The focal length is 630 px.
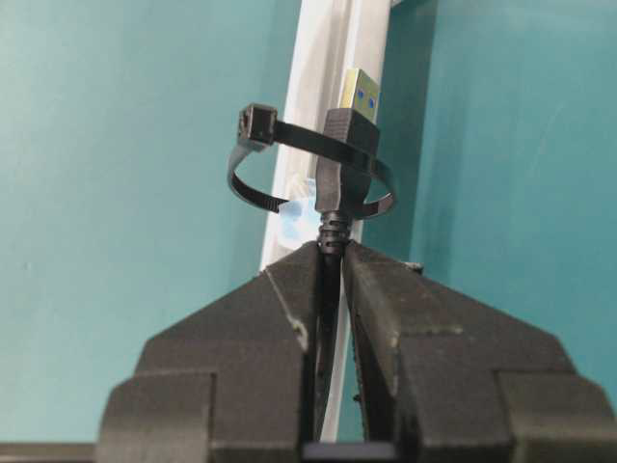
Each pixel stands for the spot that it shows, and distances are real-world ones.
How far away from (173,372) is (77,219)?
161 millimetres

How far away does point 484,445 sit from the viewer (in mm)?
61

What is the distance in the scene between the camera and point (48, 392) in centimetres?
20.2

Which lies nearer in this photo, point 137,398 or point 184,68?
point 137,398

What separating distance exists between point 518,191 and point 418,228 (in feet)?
0.132

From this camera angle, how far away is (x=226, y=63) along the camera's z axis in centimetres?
23.4

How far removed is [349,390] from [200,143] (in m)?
0.101

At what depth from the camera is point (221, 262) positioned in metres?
0.216

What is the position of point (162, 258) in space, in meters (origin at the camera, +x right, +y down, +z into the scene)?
(-0.049, 0.006, 0.215)

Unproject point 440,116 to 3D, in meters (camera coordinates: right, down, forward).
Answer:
(0.051, -0.046, 0.234)

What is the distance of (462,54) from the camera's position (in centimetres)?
24.1

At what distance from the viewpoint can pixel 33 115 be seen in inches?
8.78

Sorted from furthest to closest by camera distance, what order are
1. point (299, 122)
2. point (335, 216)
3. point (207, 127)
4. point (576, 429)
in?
point (207, 127) > point (299, 122) > point (335, 216) > point (576, 429)

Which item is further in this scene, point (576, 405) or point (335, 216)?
point (335, 216)

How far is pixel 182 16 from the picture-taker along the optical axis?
23.6cm

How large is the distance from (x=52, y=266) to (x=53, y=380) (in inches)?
1.48

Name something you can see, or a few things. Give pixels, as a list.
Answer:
- wire (333, 227)

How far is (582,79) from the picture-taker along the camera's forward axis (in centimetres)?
24.2
